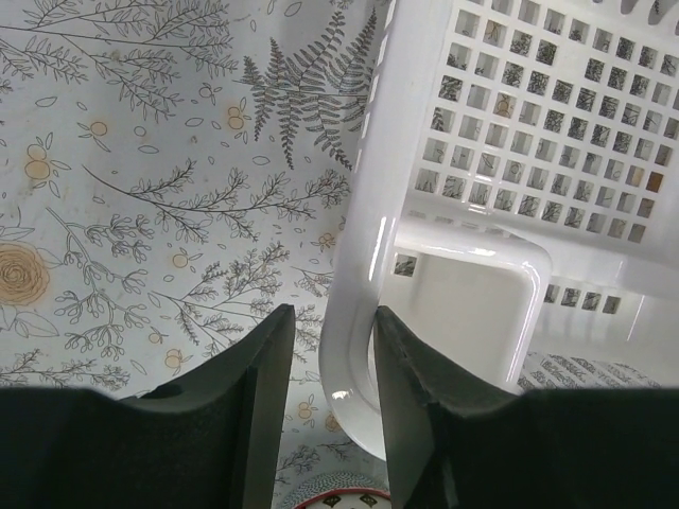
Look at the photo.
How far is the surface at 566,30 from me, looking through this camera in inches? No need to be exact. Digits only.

10

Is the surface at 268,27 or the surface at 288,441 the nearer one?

surface at 268,27

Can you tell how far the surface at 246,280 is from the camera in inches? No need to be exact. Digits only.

11

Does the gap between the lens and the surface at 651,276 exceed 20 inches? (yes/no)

No

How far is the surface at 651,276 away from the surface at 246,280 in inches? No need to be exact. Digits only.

12

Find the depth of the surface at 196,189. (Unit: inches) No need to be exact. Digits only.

10

